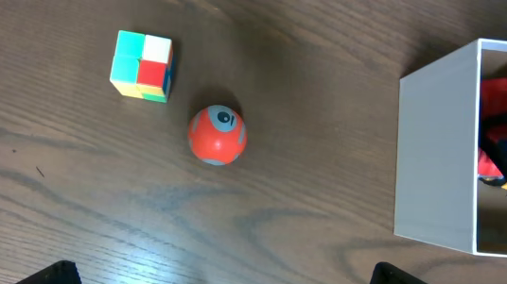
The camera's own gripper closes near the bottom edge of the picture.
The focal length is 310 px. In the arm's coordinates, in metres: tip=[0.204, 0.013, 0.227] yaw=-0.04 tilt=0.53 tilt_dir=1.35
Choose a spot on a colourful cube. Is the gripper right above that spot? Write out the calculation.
Colourful cube: pixel (143, 61)
Spot straight below the gripper: (195, 216)
Gap right in the image ≈ -0.051 m
Gap up in the image ≈ 0.147 m
Image right, in the arm's axes = (cos(yaw), sin(yaw)) = (cos(-0.04), sin(-0.04)) = (0.999, -0.040)
Image up, in the arm's axes = (-sin(yaw), cos(yaw)) = (0.040, 0.999)
Move = gap right × image right + gap up × image up = -0.051 × (0.999, -0.040) + 0.147 × (0.040, 0.999) = (-0.045, 0.149) m
Target = tip + move = (0.204, 0.013) + (-0.045, 0.149) = (0.159, 0.162) m
Length of the move = √((-0.045)² + 0.149²) = 0.156 m
Lined up (within 0.02 m)? 0.156 ≥ 0.02, so no
